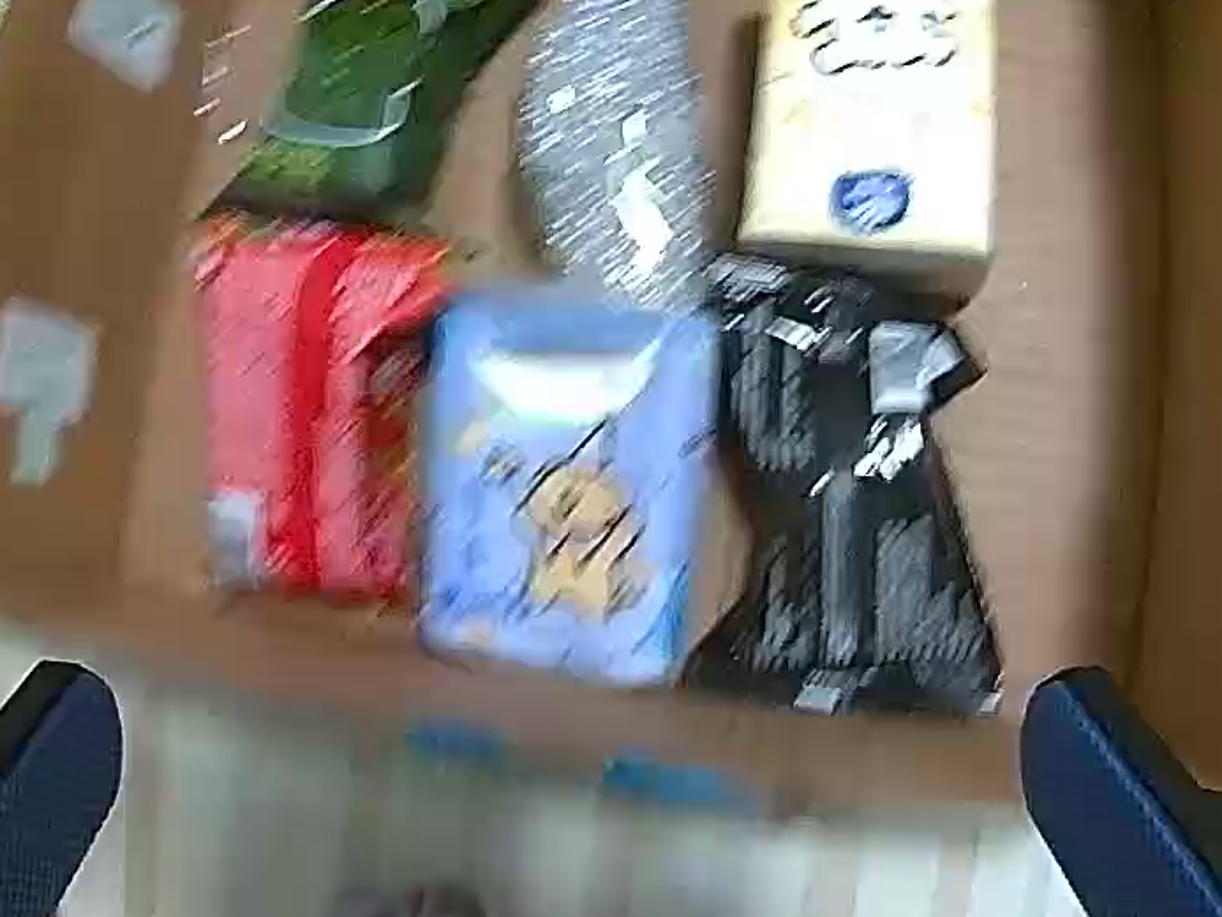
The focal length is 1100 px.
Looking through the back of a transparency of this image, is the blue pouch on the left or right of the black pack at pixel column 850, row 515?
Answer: right
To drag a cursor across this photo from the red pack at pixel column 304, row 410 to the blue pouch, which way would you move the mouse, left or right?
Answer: right
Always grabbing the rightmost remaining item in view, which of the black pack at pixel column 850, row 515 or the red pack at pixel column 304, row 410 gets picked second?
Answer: the red pack
